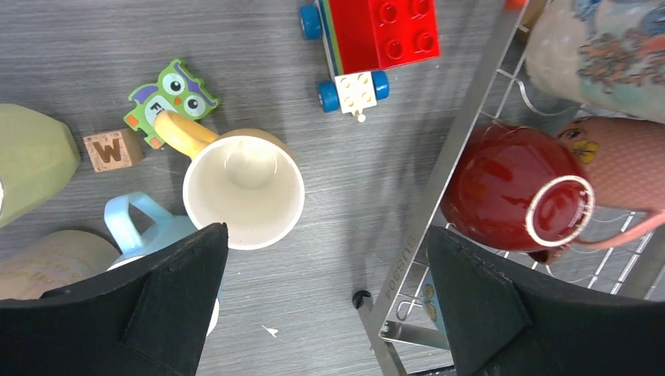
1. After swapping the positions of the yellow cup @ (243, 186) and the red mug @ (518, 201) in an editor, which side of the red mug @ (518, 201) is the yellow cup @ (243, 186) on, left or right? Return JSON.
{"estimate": "right"}
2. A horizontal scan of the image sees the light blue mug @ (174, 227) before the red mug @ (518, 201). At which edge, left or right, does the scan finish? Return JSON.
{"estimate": "right"}
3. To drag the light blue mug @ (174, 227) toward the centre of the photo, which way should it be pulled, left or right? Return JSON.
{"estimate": "right"}
